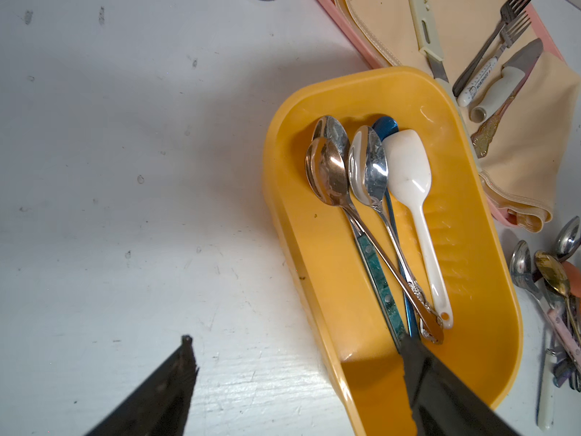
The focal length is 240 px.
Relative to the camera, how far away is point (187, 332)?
0.178 m

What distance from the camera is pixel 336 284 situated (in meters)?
0.213

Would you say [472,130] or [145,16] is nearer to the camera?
[145,16]

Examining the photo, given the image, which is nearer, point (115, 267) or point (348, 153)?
point (115, 267)

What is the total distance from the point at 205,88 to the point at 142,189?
0.087 meters

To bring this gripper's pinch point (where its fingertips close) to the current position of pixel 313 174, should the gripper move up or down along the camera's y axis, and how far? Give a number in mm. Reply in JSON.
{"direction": "up", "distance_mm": 80}

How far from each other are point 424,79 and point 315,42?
0.351 ft

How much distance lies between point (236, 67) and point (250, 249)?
0.140 metres

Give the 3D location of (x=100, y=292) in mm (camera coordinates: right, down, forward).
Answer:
(-123, 45, 163)

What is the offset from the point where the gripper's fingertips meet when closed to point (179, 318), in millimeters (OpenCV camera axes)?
(-82, 18, 81)

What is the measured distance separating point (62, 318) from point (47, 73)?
0.147m

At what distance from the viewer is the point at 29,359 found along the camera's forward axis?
0.151 metres

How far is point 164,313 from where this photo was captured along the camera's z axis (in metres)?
0.174

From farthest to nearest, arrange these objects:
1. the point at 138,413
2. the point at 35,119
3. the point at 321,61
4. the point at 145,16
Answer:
the point at 321,61, the point at 145,16, the point at 35,119, the point at 138,413

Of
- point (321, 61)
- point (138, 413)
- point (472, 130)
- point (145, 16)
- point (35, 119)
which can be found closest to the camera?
point (138, 413)

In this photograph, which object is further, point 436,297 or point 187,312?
point 436,297

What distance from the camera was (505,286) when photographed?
0.193m

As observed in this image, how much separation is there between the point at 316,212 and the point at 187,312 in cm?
12.2

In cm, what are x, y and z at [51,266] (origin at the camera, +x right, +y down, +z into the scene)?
(-14.8, 2.8, 15.6)

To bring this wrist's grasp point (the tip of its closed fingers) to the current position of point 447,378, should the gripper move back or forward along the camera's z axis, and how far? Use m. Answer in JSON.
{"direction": "back", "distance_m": 0.025}

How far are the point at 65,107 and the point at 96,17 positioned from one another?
0.065 metres

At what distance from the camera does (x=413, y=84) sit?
17.8 cm

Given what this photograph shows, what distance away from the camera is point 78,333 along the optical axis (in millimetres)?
159

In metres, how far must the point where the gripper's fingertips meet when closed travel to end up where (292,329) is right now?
0.112

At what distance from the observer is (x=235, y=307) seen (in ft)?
0.622

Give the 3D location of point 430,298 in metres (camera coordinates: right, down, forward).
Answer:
(0.139, 0.075, 0.239)

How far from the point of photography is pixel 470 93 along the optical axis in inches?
10.32
